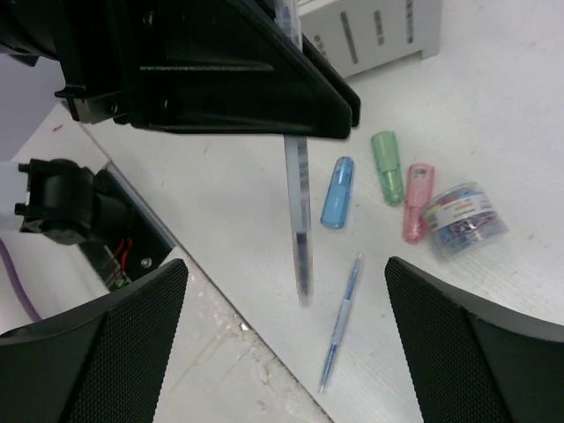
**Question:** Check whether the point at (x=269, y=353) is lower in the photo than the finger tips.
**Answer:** yes

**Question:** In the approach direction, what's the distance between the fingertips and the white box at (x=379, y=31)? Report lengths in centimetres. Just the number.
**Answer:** 29.4

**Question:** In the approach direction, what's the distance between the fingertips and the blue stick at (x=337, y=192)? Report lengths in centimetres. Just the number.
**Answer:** 19.0

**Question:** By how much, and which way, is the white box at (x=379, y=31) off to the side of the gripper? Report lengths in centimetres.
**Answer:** 9.4 to the right

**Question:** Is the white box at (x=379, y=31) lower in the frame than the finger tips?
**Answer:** no

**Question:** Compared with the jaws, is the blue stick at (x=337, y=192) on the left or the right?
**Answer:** right

